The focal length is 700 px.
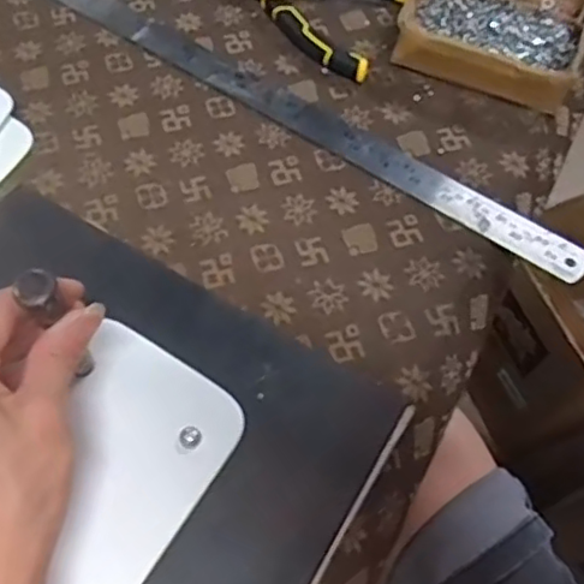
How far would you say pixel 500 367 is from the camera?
41.91 inches

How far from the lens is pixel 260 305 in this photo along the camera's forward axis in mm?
441

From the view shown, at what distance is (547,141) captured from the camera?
522mm

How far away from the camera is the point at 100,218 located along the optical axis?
0.464 metres

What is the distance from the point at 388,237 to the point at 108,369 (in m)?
0.200

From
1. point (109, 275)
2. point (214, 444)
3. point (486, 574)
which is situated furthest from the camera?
point (486, 574)

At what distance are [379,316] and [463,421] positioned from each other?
0.471ft

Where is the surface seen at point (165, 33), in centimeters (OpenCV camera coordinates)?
(-10.1, -20.6, 54.6)

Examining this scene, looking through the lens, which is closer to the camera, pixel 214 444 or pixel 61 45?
pixel 214 444

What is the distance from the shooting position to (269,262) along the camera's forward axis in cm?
45.6

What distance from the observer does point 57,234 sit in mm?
442

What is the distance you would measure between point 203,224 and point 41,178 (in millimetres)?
120

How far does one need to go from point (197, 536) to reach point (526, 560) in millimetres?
254

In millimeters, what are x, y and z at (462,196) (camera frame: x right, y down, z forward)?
(116, -66, 488)

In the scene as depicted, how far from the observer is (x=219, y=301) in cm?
43.7

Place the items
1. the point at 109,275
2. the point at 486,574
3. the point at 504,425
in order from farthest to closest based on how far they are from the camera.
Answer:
the point at 504,425
the point at 486,574
the point at 109,275

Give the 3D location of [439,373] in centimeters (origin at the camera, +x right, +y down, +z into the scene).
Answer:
(8.8, 4.8, 43.1)

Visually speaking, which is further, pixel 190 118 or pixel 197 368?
pixel 190 118

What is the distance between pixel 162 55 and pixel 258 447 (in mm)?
314

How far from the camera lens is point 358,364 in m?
0.424

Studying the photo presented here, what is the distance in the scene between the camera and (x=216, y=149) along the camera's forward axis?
0.498m

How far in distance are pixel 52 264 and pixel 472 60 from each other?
326 mm
